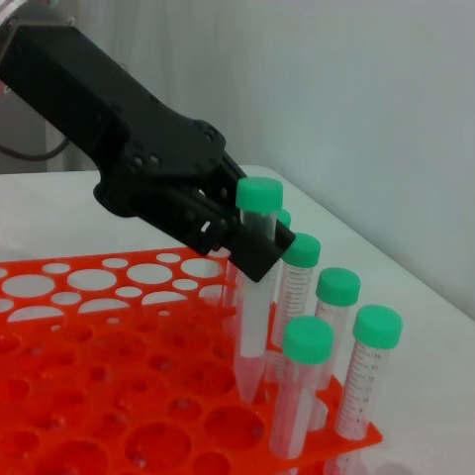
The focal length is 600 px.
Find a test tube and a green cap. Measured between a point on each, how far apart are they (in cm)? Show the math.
Test tube: pixel (378, 324), depth: about 25.2 cm
Green cap: pixel (308, 340), depth: about 23.0 cm
Gap across the image: about 3.0 cm
Depth gap = 25.2 - 23.0 = 2.2 cm
Straight-line distance = sqrt(gap across the image^2 + depth gap^2) = sqrt(3.0^2 + 2.2^2) = 3.7 cm
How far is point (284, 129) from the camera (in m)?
0.708
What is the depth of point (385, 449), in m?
0.355
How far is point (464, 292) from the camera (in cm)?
51.4
